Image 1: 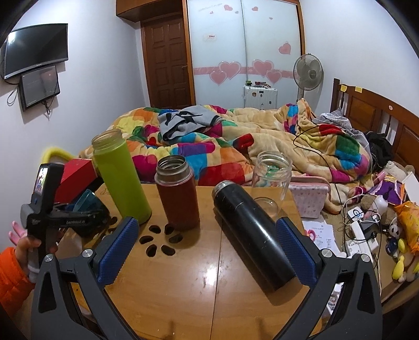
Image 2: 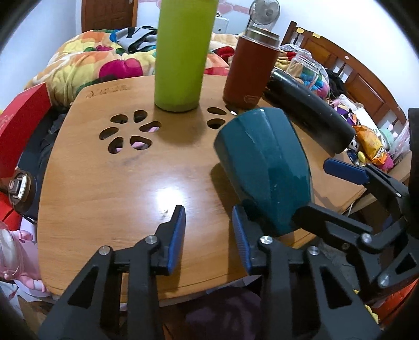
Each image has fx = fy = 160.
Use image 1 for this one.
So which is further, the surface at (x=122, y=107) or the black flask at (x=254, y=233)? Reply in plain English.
I'd go with the surface at (x=122, y=107).
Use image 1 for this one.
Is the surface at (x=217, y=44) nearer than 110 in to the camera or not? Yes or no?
Yes
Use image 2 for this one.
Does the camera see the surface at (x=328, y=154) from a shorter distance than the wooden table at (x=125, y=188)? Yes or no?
No
